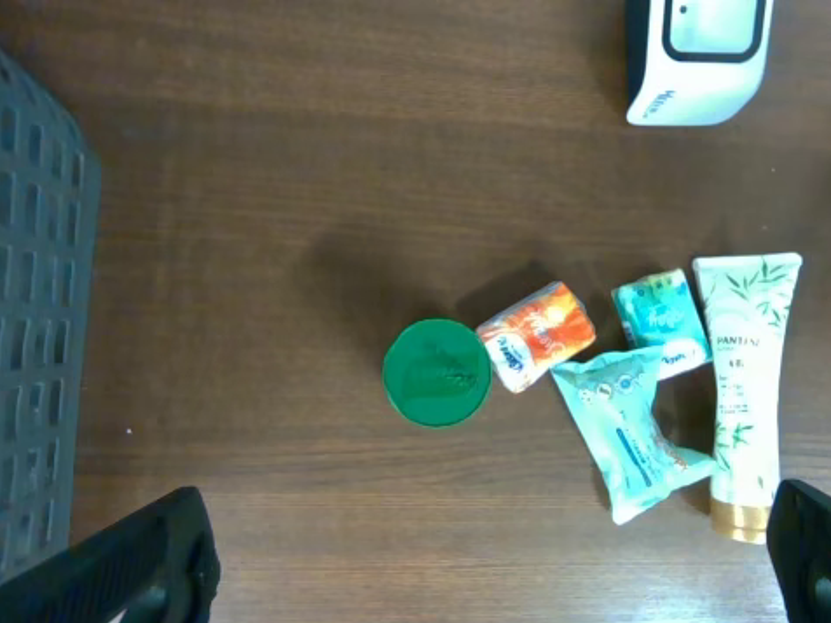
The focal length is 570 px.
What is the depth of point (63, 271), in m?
0.352
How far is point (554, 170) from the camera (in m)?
0.442
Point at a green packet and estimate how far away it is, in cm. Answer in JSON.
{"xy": [650, 468], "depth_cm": 39.9}
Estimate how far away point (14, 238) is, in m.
0.294
